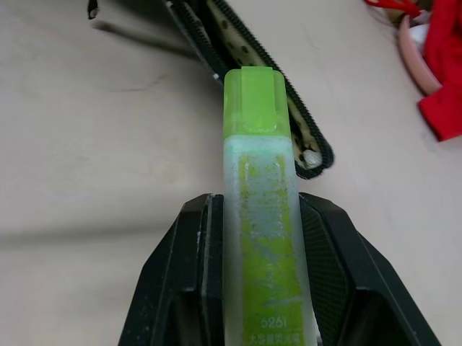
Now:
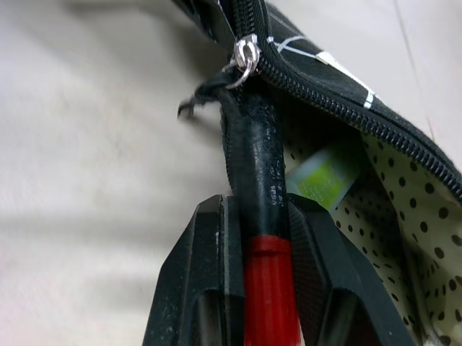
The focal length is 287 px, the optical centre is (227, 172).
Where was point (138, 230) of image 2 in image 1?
[54, 113]
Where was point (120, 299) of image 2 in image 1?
[50, 165]
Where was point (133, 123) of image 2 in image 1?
[24, 30]
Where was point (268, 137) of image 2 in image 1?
moved
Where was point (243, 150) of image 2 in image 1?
moved
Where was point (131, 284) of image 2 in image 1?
[57, 153]
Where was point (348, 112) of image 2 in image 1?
moved
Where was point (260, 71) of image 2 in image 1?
moved
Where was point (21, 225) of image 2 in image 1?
out of view
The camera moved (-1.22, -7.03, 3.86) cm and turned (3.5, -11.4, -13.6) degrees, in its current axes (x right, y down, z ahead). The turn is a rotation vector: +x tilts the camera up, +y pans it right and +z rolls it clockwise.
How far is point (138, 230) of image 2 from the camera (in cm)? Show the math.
Match in image 1: (54, 113)
Lens distortion: small
Corrected for the turn = (54, 113) rotated by (-3.5, 11.4, 13.6) degrees = (140, 106)
Disparity in y = 106 - 230 = -124 px
Pixels from centre = 106 - 172 = -66 px
Depth = (focal length · move down - pixels from centre · move ahead) / disparity = (287 · (-7.03) - (-66) · 3.86) / (-124) = (-2017.61 - (-254.76)) / (-124) = -1762.85 / (-124) = 14.2 cm
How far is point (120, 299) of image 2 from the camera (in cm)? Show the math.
Match in image 1: (50, 165)
Lens distortion: small
Corrected for the turn = (50, 165) rotated by (-3.5, 11.4, 13.6) degrees = (125, 151)
Disparity in y = 151 - 299 = -148 px
Pixels from centre = 151 - 172 = -21 px
Depth = (focal length · move down - pixels from centre · move ahead) / disparity = (287 · (-7.03) - (-21) · 3.86) / (-148) = (-2017.61 - (-81.06)) / (-148) = -1936.55 / (-148) = 13.1 cm
